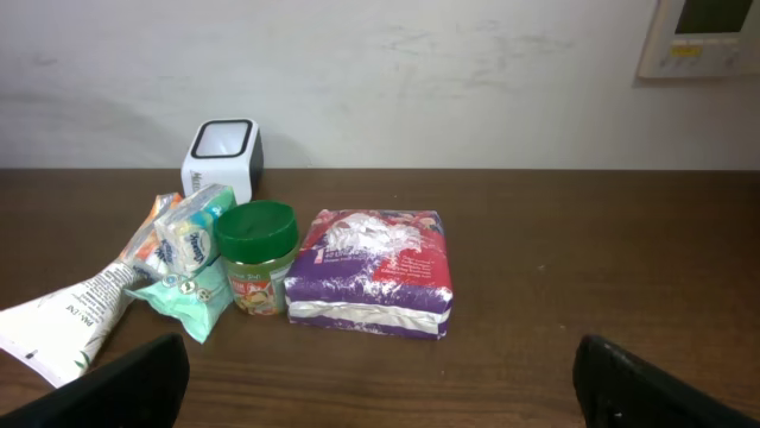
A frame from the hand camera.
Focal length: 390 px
| end effector lateral offset to the green lid (centimeters) | 9.8 left |
